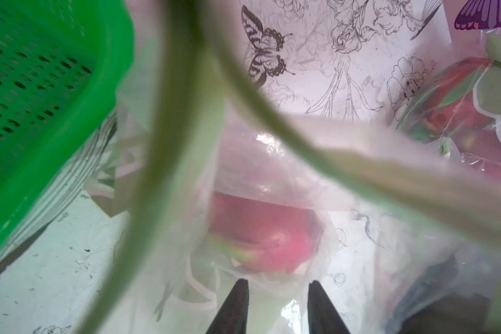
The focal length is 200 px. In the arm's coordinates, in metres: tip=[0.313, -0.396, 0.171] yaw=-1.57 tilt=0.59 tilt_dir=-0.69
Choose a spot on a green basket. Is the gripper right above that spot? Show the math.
Green basket: pixel (65, 40)
Going straight down, the gripper lands at: (227, 220)
Error right in the picture ≈ -0.136 m
Error up in the picture ≈ 0.159 m
Picture right, in the arm's axes = (cos(yaw), sin(yaw)) = (cos(-1.57), sin(-1.57)) = (0.001, -1.000)
Picture up, in the arm's axes = (-sin(yaw), cos(yaw)) = (1.000, 0.001)
Move = error right × picture right + error up × picture up = -0.136 × (0.001, -1.000) + 0.159 × (1.000, 0.001) = (0.159, 0.136) m
New position = tip + move = (0.313, -0.396) + (0.159, 0.136) = (0.472, -0.260) m
Length of the move = √(0.159² + 0.136²) = 0.209 m
Lined up (within 0.02 m)? 0.209 ≥ 0.02, so no
